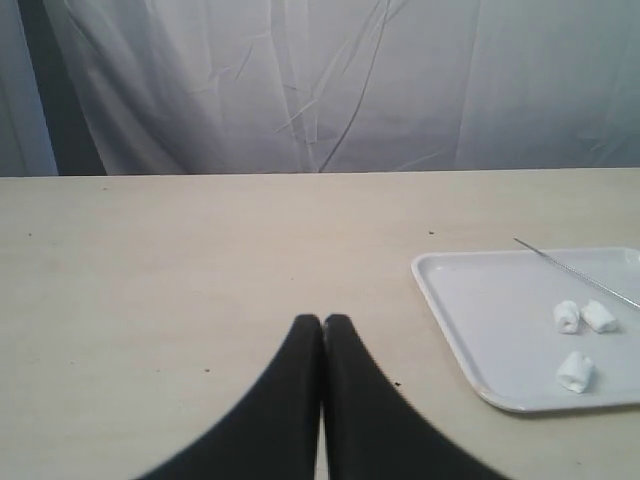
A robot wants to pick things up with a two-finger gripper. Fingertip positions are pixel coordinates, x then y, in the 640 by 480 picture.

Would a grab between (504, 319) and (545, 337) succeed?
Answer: No

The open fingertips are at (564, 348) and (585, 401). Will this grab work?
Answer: No

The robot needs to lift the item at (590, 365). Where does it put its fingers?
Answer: [[545, 360], [605, 386]]

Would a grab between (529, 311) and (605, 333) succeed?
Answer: No

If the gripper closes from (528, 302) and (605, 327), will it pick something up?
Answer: No

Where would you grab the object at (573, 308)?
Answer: [[558, 299], [577, 348]]

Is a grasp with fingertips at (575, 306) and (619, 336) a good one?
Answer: Yes

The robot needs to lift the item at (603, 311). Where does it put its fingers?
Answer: [[581, 299], [607, 347]]

